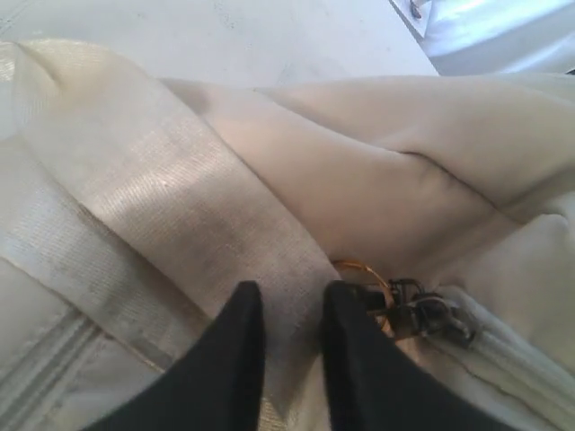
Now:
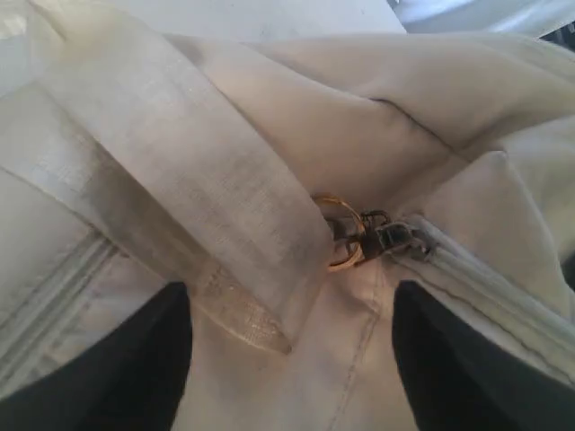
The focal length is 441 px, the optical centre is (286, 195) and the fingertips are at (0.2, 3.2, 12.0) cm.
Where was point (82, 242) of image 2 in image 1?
[57, 325]
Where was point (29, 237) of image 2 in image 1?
out of view
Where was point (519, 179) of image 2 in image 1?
out of view
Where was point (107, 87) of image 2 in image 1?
[97, 142]
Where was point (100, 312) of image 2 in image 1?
[74, 412]
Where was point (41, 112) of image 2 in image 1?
[20, 171]
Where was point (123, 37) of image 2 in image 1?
[119, 83]
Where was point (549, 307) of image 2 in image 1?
out of view
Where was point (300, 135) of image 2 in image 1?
[318, 192]
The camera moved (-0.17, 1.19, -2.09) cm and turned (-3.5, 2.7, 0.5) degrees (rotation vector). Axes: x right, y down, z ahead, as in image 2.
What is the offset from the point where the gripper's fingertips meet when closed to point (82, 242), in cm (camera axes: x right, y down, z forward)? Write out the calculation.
Same point in image 1: (57, 325)
Lens distortion: small
Without the rotation = (57, 325) rotated by (3.5, -2.7, -0.5) degrees = (35, 301)
Parallax in y = 301 - 242 = 59 px
Pixels from centre = 301 - 195 = 106 px
Depth = (focal length * move down - pixels from centre * move ahead) / parallax = (441 * 1.19 - 106 * (-2.09)) / 59 = (524.79 - (-221.54)) / 59 = 746.33 / 59 = 12.6 cm
Right of the camera = (x - centre x) * depth / focal length = (82 - 286) * 12.6 / 441 = -5.8 cm
Down from the camera = (y - centre y) * depth / focal length = (242 - 195) * 12.6 / 441 = 1.3 cm
From the fingertips = (right, down, depth) - fingertips = (-5.8, 1.3, 12.6) - (0.2, 3.2, 12.0) = (-6.0, -1.9, 0.6) cm
Would the fingertips close on that exact spot? no
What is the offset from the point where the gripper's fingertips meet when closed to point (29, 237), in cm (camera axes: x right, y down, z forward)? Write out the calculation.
Same point in image 1: out of view, so can't triangulate
Depth ~ 12.5 cm
Right of the camera = (x - centre x) * depth / focal length = (29 - 286) * 12.5 / 441 = -7.3 cm
Down from the camera = (y - centre y) * depth / focal length = (237 - 195) * 12.5 / 441 = 1.2 cm
From the fingertips = (right, down, depth) - fingertips = (-7.3, 1.2, 12.5) - (0.2, 3.2, 12.0) = (-7.5, -2.0, 0.5) cm
Would the fingertips close on that exact spot? no
